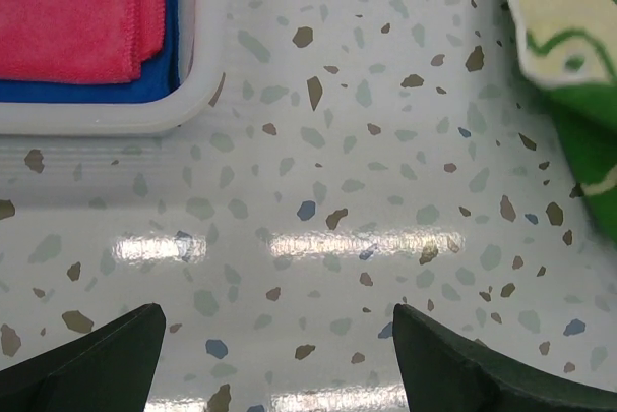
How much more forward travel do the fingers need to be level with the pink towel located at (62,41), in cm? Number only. 17.8
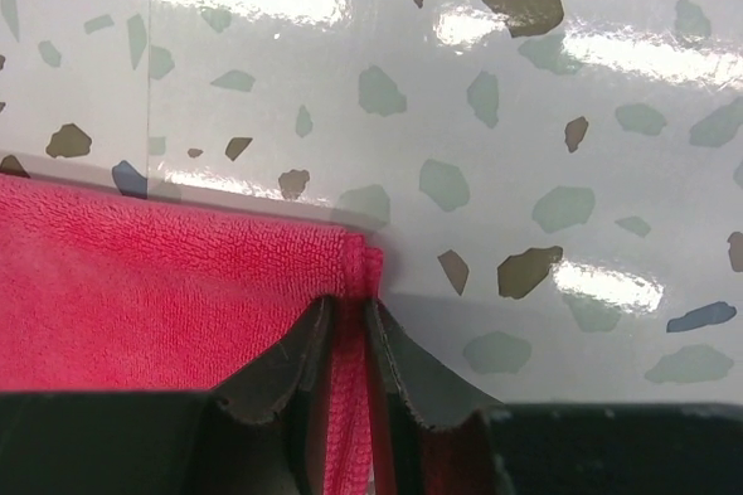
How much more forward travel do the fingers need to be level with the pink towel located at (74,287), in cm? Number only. 2.0
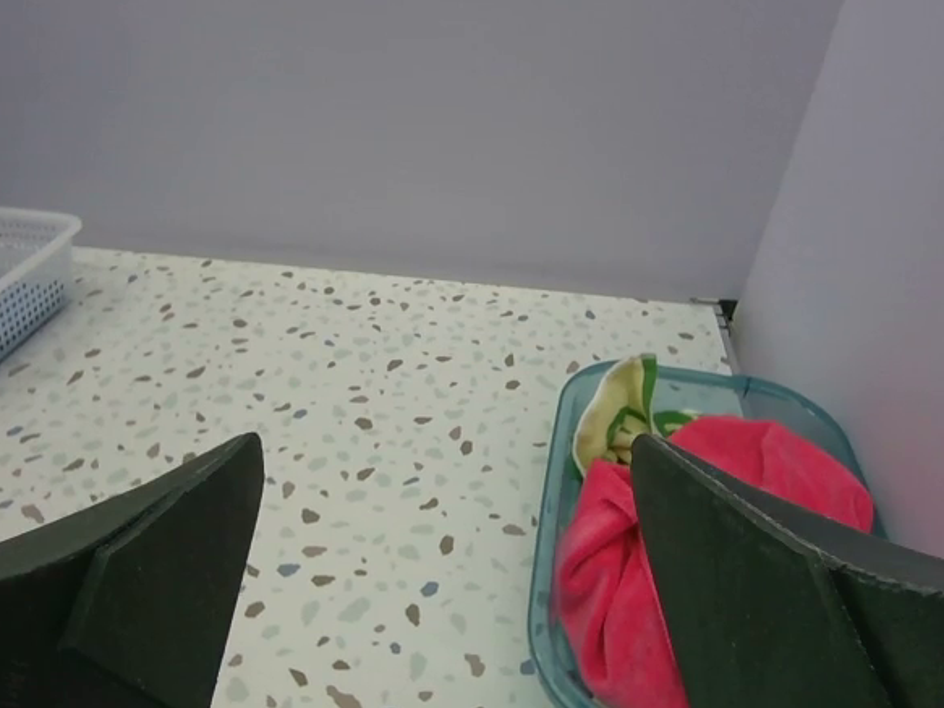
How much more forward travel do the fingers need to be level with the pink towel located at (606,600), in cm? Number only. 8.8
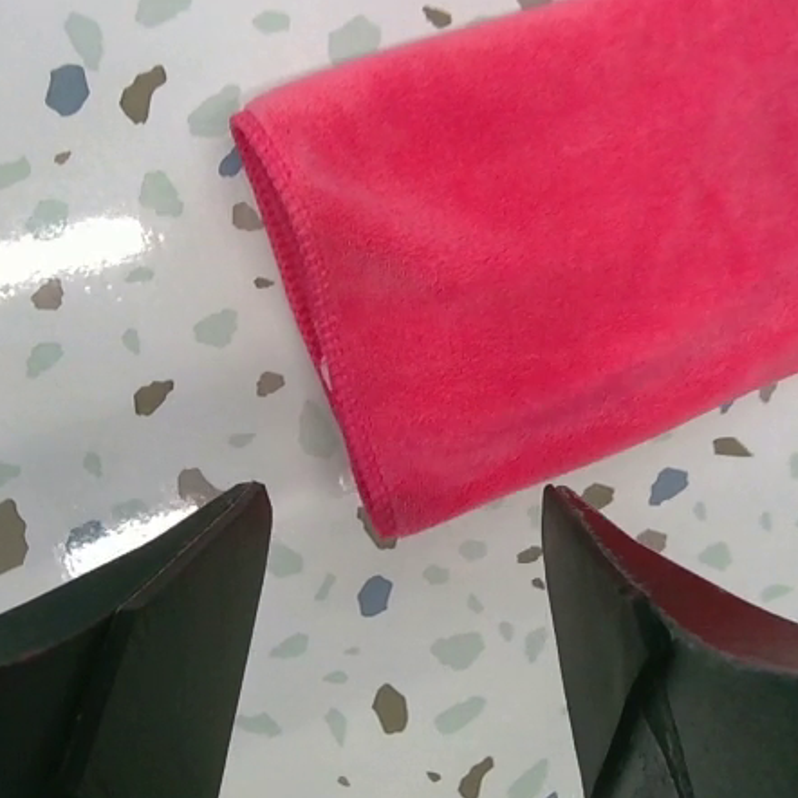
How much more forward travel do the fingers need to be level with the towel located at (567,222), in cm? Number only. 12.3
